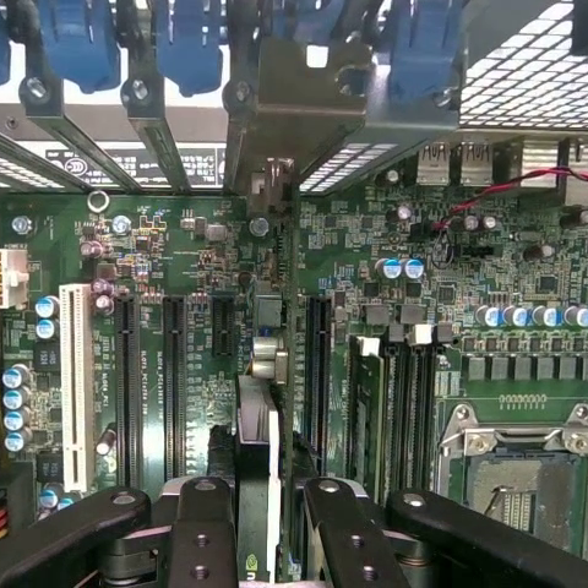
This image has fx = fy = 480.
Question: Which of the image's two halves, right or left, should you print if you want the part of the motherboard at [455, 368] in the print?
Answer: right

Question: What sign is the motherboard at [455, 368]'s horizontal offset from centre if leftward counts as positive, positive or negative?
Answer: negative

